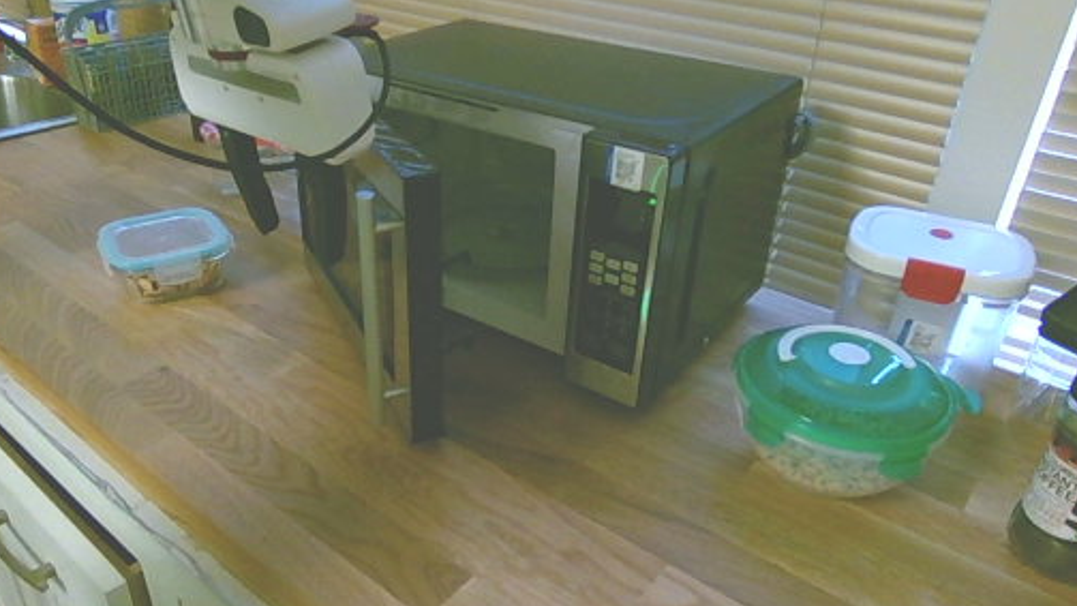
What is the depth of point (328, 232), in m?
0.64
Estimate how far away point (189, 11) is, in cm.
55.5
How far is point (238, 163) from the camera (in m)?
0.68
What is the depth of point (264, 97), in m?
0.59
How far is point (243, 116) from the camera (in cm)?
62.3
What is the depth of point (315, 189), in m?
0.61
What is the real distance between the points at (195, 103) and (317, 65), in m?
0.17
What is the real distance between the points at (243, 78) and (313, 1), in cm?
9.5
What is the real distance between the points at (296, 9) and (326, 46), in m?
0.03
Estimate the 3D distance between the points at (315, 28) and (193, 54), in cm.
15.1
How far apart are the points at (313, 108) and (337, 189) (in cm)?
8.7
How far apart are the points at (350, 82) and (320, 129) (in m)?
0.04
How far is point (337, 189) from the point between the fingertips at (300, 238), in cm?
8.1
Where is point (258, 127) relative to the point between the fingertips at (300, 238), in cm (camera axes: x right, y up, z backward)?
-1.8, 7.5, 7.4
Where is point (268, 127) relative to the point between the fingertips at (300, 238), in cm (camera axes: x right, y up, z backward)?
-0.8, 7.3, 8.4
